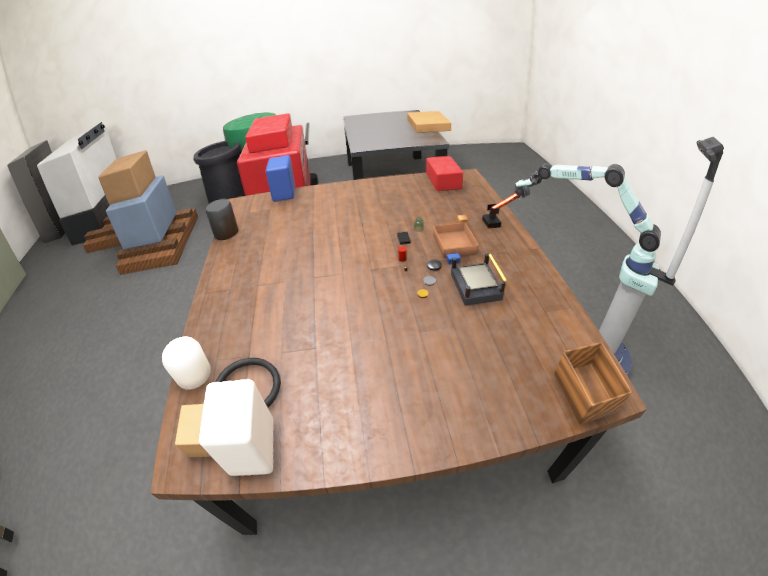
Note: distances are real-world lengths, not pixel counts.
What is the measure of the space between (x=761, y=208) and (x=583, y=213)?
6.707 ft

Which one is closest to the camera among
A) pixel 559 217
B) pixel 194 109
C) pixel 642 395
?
pixel 642 395

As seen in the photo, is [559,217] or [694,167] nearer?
[694,167]

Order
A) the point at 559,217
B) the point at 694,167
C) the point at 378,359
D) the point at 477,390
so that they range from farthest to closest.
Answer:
the point at 559,217, the point at 694,167, the point at 378,359, the point at 477,390

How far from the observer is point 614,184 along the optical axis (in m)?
1.635

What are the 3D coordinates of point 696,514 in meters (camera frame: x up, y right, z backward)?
(-1.268, 1.749, -1.405)

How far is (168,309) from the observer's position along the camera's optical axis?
2.889 m

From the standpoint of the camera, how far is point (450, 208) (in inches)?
89.13

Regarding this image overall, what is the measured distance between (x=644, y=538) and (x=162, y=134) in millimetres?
6243

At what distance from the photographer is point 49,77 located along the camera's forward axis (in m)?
3.335

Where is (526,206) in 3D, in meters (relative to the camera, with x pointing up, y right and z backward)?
(0.855, 1.495, -3.826)

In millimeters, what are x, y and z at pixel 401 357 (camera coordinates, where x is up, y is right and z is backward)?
(-263, 66, -1452)

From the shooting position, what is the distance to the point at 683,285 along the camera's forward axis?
268.8 centimetres

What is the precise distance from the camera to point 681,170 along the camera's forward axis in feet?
8.160

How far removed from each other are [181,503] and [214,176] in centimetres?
322.5

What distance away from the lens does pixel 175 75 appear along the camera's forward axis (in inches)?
153.59

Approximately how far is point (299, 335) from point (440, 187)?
4.556 feet

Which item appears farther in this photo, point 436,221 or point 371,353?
point 436,221

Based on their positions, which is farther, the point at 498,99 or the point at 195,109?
the point at 498,99

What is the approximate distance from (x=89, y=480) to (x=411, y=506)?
1987 millimetres

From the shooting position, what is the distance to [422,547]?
1555mm

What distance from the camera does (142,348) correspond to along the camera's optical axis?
2.568m

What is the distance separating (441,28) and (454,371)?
4492mm
